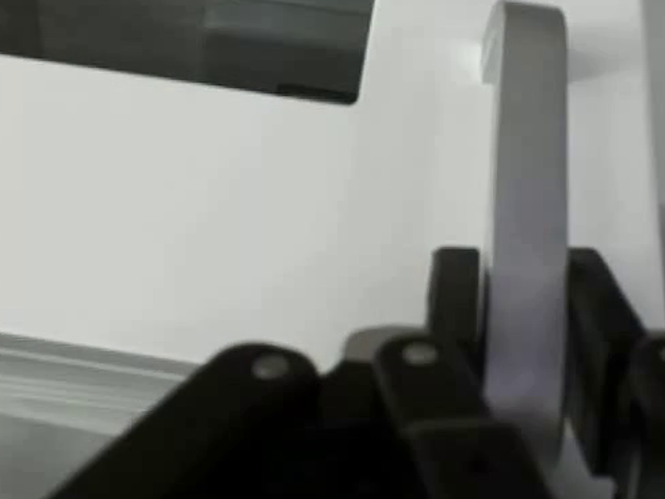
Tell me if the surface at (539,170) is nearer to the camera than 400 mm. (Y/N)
Y
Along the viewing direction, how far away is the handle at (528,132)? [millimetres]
I'd estimate 171 mm.
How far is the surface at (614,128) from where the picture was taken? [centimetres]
20.4 cm or so.
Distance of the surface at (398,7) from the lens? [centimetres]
Depth: 21.7 cm.
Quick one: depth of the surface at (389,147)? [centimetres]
Looks like 19.6 cm.
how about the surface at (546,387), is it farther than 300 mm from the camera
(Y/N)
N
